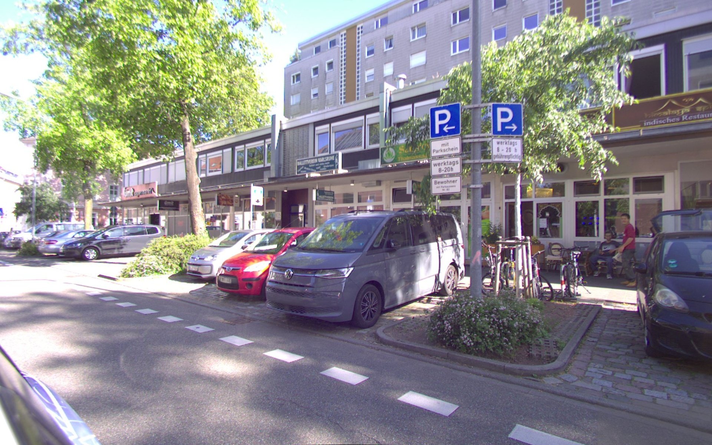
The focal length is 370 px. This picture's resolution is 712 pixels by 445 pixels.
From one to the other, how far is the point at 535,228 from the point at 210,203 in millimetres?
20641

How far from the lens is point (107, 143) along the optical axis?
820 inches

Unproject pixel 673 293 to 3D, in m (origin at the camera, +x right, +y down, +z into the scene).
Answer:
(3.71, 0.81, 4.25)

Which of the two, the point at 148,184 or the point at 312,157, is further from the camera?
the point at 148,184

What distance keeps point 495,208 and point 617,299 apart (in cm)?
626

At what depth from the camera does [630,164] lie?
10.8m

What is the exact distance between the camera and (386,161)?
1388 cm

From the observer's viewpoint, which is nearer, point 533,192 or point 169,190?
point 533,192

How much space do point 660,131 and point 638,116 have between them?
210 cm

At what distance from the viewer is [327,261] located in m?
5.59

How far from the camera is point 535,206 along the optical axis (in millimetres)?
12371

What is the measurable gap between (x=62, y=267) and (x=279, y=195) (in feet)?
33.6

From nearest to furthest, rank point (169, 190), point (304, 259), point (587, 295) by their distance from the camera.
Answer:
point (304, 259) → point (587, 295) → point (169, 190)

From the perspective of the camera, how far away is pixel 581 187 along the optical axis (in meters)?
12.5

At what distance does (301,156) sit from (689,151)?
15419 millimetres

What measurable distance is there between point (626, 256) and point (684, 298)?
5394mm

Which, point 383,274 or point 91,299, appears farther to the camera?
point 91,299

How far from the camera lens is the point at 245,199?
22919 millimetres

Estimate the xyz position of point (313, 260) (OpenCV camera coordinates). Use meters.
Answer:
(-0.57, 0.58, 5.66)

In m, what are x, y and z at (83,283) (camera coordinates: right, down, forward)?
(-7.71, 1.76, 10.70)

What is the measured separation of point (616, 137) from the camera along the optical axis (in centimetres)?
1102

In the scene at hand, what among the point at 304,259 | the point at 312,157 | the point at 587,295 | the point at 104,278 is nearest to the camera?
the point at 304,259

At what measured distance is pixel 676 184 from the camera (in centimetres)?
1018
